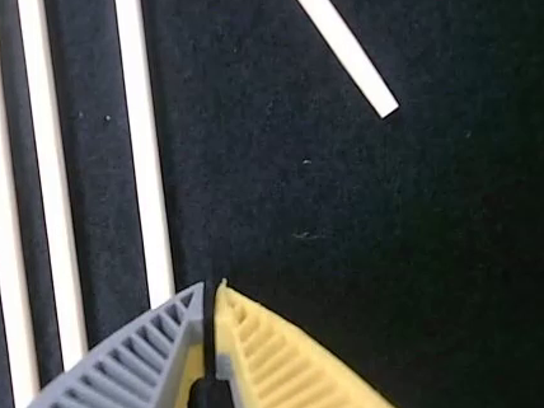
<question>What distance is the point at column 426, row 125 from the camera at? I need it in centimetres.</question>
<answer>14.2 centimetres, roughly.</answer>
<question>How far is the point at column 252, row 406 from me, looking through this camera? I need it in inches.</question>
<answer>Estimated at 3.7 inches.</answer>
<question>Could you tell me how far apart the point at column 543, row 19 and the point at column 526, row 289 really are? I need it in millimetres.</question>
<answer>Straight line: 64 millimetres.</answer>
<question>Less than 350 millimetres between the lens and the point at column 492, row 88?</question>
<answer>yes</answer>
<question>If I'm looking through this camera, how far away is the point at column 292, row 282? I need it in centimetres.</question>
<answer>Approximately 14.1 centimetres.</answer>
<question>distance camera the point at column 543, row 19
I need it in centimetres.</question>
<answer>I'd estimate 14.3 centimetres.</answer>
